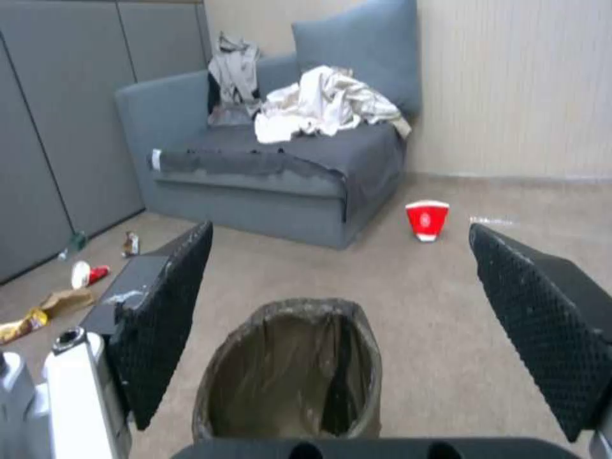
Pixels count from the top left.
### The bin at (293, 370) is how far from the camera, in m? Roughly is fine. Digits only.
0.6

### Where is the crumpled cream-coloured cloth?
It is lying on the seat of the sofa, in front of the cushion.

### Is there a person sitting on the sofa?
No, nobody is sitting there.

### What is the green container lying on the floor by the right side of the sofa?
It's red and white, not green.

